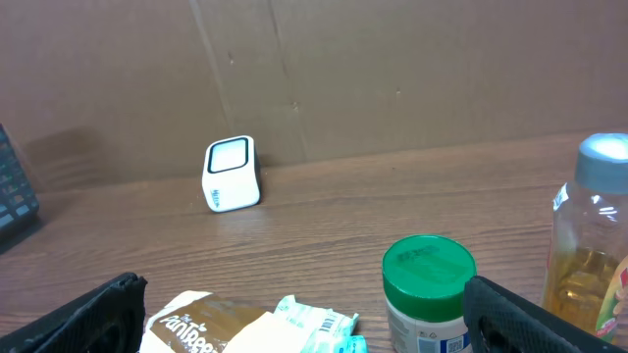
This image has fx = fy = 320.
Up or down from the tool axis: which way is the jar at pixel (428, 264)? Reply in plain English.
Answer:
In the end effector's frame, the vertical direction toward the jar at pixel (428, 264) is down.
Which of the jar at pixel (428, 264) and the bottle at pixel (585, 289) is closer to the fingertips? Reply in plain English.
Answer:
It's the jar.
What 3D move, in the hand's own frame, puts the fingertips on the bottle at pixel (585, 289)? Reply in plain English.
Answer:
Move the gripper 0.173 m to the right, 0.077 m down and 0.081 m forward.
